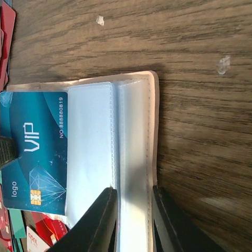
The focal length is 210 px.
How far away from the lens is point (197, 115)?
82 mm

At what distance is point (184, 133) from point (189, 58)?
3.1 centimetres

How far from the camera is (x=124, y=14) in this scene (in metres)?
0.104

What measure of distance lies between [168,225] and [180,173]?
0.030 m

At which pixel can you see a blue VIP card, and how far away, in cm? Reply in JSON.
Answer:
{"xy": [35, 146], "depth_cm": 14.1}

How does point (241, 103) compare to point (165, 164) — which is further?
point (165, 164)

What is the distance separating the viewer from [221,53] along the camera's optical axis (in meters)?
0.074

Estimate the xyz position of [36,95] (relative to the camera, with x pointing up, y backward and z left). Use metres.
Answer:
(0.020, -0.137, 0.059)

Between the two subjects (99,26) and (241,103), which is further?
(99,26)

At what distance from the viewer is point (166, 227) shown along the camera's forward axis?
0.211 feet

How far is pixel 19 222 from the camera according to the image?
22.5cm

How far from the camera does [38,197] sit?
5.68 inches

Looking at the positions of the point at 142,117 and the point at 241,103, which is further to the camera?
the point at 142,117

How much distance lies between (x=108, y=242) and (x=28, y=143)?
94mm

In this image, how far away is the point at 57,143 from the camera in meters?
0.137

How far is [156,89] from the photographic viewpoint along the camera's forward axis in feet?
0.296

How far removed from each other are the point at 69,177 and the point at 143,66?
8.5 cm

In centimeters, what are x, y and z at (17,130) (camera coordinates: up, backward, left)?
(-0.3, -14.3, 7.5)
